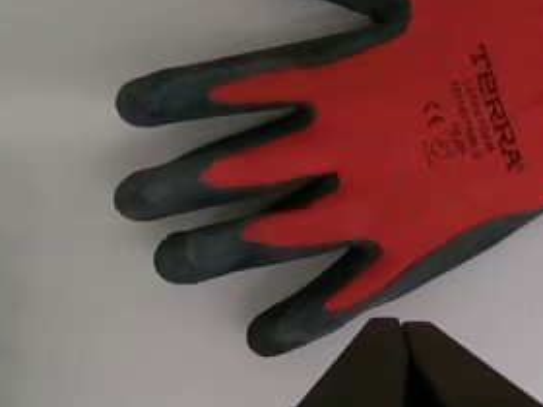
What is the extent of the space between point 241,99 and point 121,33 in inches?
3.11

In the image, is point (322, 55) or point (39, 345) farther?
point (39, 345)

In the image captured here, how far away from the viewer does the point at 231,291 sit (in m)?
0.308

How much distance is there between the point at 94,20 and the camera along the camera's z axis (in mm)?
322

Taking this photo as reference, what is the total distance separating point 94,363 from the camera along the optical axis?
0.318m

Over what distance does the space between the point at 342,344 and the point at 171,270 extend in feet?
0.244

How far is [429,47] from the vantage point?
27.0 cm

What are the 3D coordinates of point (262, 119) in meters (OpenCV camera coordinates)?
(-0.003, -0.033, 0.295)

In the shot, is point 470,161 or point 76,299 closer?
point 470,161

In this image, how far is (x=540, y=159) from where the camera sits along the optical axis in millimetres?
267

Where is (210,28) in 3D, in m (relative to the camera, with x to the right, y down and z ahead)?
(-0.025, -0.072, 0.313)

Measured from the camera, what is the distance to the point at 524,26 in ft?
0.869

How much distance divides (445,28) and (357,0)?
0.036 m

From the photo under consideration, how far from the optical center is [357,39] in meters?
0.275

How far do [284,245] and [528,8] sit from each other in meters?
0.123

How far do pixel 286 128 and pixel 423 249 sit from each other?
6.7cm

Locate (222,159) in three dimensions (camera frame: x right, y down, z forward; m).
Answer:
(-0.017, -0.016, 0.272)

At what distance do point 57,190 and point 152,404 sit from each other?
3.82 inches

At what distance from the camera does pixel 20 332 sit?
32.4 cm

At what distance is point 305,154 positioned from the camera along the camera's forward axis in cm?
27.1
